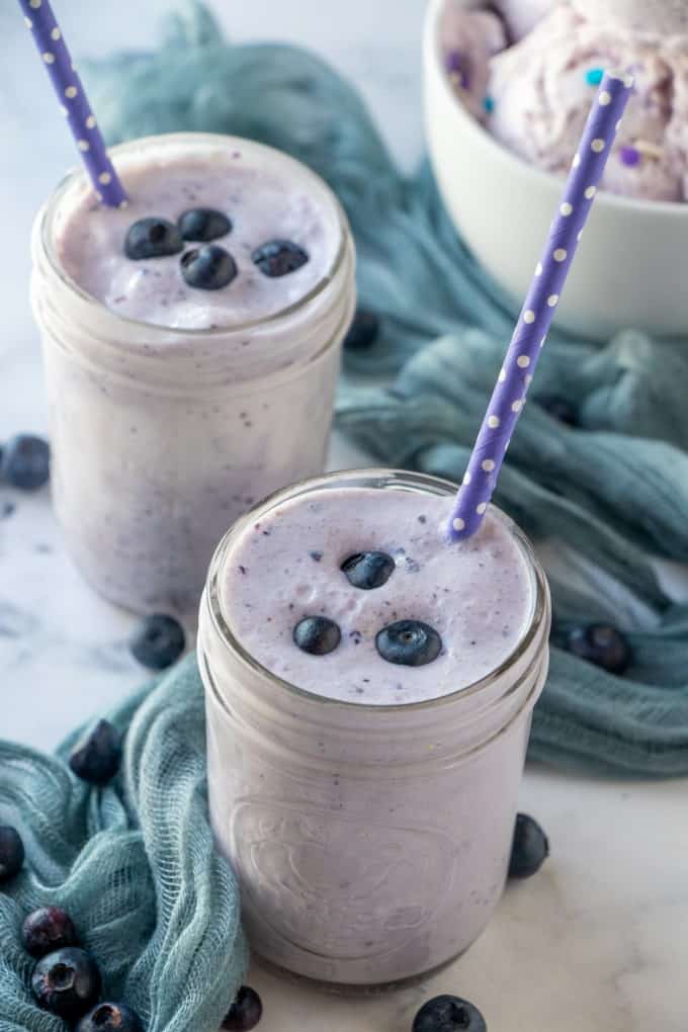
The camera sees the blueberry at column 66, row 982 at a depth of 590 mm.
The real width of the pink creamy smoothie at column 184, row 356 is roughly 75 mm.
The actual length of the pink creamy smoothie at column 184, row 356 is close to 121 mm.
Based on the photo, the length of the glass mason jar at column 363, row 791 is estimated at 111 mm.
